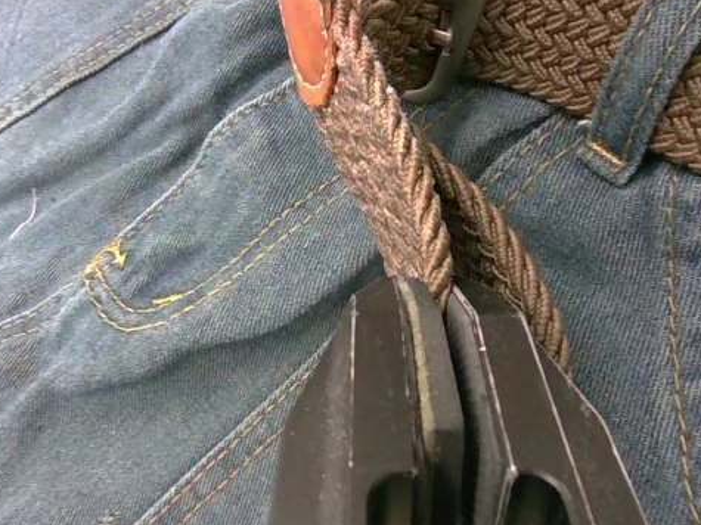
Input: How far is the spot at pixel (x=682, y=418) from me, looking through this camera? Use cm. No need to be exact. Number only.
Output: 10
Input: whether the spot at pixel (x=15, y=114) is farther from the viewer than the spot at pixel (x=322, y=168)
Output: Yes.
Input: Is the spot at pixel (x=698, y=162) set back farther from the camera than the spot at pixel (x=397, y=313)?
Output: Yes.
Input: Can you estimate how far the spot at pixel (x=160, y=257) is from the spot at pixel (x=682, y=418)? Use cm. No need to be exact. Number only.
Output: 12
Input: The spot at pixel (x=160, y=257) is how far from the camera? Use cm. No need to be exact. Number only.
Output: 15
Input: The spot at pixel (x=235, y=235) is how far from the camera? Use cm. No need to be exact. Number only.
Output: 14
